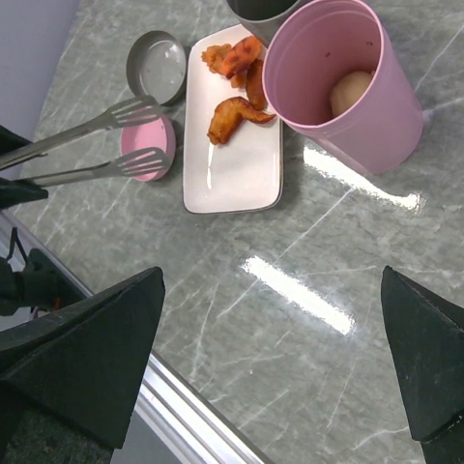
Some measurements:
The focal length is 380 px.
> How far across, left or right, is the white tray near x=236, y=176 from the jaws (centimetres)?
left 6.0 cm
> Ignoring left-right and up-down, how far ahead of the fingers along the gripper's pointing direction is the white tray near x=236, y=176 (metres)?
approx. 0.296 m
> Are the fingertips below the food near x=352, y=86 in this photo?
yes
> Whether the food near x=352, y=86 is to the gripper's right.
yes
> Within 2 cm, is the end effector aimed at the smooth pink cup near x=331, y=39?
no
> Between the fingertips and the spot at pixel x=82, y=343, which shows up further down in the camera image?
the spot at pixel x=82, y=343
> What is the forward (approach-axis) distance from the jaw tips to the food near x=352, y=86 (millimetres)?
approx. 293 mm
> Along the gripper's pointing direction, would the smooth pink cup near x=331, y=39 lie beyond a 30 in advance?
no
